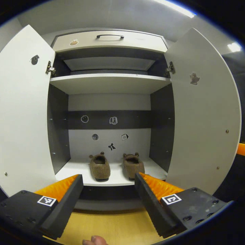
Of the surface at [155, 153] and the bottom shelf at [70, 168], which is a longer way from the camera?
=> The surface at [155, 153] is further.
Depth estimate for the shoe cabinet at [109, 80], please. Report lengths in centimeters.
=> Looks like 41.4 centimeters.
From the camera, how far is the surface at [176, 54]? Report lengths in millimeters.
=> The depth is 303 millimeters.
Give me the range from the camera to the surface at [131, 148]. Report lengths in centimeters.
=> 65.1 centimeters.
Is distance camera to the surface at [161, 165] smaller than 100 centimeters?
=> yes
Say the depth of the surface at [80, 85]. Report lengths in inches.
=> I'd estimate 17.2 inches.
